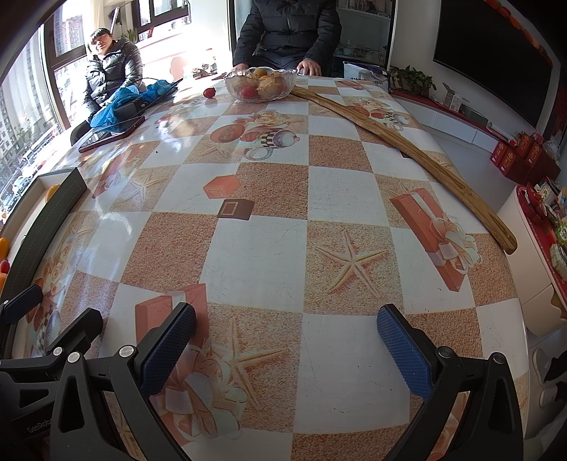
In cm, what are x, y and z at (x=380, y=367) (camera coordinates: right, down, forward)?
(5.0, 6.6, 9.4)

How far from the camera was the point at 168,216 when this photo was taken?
0.505 feet

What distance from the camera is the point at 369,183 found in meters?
0.177

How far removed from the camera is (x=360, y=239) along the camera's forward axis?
5.61 inches

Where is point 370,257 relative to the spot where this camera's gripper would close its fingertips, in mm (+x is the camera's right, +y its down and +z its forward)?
(53, -27, 5)

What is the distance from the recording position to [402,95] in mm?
1296

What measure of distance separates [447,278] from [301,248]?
108mm

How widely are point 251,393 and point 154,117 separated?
433 millimetres

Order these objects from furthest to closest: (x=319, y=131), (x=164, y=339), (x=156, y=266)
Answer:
(x=319, y=131) > (x=156, y=266) > (x=164, y=339)

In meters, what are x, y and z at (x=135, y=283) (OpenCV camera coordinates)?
(-0.101, 0.027, 0.120)

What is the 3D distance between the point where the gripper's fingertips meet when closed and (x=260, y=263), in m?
0.029

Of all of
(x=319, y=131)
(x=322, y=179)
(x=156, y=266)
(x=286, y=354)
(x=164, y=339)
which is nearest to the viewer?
(x=164, y=339)

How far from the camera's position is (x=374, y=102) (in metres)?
0.313

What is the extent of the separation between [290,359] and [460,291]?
0.411 feet

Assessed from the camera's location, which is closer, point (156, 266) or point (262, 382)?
point (262, 382)

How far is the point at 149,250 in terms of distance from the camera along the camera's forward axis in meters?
0.136

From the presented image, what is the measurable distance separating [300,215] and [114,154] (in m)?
0.297

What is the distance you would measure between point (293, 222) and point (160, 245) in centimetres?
9.7

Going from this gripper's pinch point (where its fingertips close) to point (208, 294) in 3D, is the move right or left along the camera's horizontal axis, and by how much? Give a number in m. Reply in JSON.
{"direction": "left", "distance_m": 0.046}

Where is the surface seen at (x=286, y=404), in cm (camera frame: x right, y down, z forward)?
(0.0, 7.8, 8.5)

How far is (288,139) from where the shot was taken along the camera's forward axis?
0.717 feet

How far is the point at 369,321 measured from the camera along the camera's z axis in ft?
0.361

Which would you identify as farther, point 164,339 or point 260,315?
point 260,315

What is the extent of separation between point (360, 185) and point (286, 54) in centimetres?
111.7

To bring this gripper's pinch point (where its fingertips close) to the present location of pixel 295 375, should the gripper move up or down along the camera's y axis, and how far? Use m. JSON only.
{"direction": "down", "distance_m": 0.029}

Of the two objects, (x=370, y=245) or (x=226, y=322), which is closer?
(x=226, y=322)

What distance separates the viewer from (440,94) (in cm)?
131.3
